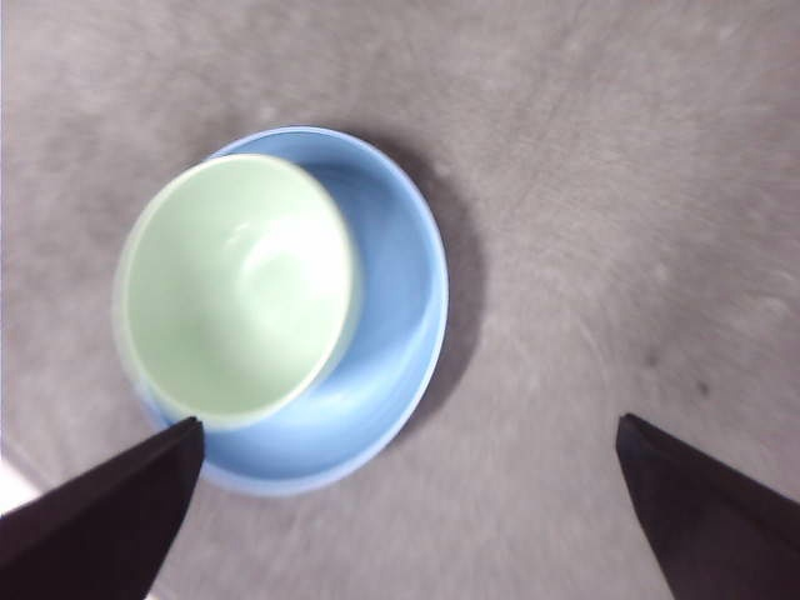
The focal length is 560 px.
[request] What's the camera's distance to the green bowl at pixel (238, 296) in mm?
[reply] 332
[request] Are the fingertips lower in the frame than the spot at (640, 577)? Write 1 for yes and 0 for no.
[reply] 0
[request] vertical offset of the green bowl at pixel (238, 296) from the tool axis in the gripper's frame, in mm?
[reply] 47 down
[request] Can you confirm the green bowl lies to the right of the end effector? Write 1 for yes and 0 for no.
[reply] 0
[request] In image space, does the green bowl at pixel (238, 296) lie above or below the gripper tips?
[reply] above
